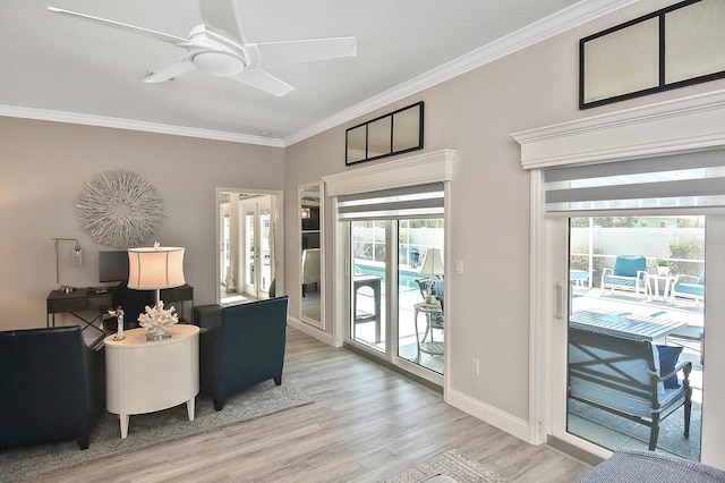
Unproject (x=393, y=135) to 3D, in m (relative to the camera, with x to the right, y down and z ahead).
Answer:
(0.31, -1.06, 4.01)

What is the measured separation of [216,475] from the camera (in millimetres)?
2441

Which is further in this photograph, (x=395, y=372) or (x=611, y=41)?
(x=395, y=372)

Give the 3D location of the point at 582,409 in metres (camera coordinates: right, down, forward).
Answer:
(1.45, 1.11, 2.65)

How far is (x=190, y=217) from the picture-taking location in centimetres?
559

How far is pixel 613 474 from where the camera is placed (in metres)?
1.39

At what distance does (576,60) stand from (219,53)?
2.11 meters

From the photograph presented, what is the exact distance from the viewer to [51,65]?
3330 millimetres

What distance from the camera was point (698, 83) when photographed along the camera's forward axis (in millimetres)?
1999

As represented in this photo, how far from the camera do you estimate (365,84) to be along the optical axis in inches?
150

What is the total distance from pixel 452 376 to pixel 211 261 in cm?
384

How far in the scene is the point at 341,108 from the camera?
459 cm

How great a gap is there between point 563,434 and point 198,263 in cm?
480

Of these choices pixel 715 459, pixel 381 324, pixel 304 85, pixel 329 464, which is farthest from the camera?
pixel 381 324

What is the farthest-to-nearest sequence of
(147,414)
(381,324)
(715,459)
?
(381,324)
(147,414)
(715,459)

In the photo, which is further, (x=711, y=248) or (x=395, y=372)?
(x=395, y=372)

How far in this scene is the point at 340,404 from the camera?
3.43 meters

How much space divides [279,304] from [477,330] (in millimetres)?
1710

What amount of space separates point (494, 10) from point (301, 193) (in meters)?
3.79

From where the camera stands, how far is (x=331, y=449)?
2.73 metres

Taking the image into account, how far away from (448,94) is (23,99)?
171 inches

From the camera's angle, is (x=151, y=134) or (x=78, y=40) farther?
(x=151, y=134)

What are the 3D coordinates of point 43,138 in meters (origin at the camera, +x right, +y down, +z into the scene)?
(-3.72, -1.19, 4.68)
